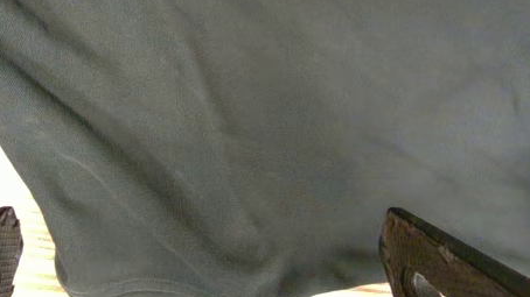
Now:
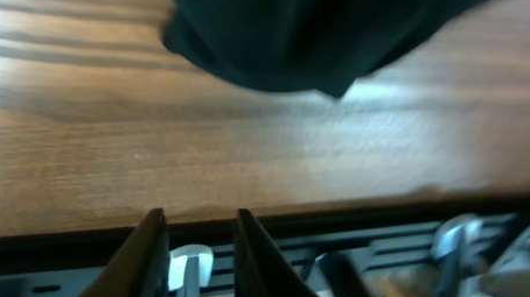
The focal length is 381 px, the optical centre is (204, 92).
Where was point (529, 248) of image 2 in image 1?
out of view
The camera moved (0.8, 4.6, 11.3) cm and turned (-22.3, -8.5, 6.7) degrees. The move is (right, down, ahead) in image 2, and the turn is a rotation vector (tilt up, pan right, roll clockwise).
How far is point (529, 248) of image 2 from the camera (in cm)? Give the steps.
Same point in image 1: out of view, so can't triangulate
Estimated depth ≈ 30.1 cm
